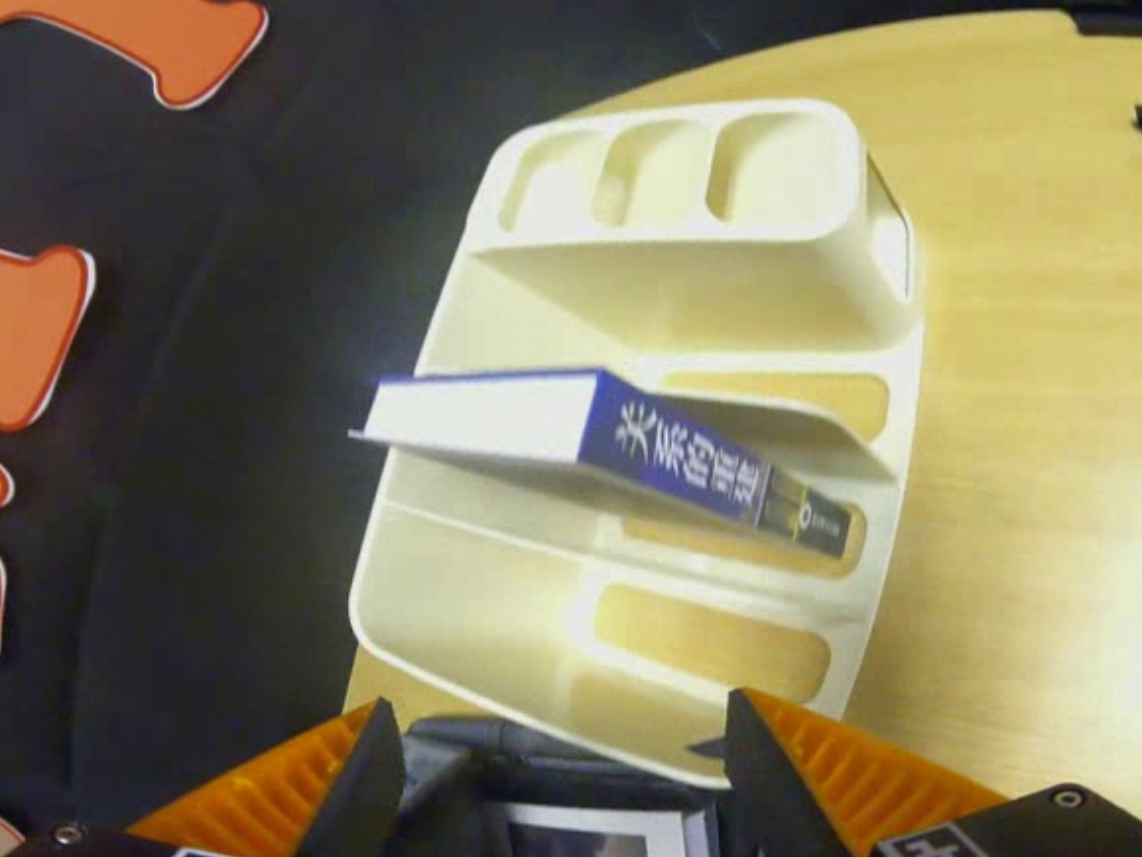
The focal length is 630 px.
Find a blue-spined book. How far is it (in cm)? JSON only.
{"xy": [629, 446], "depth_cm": 19.5}
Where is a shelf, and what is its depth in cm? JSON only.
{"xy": [648, 562], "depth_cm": 41.6}
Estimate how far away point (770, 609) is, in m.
0.35
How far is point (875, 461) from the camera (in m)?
0.29
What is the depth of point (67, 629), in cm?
41.8
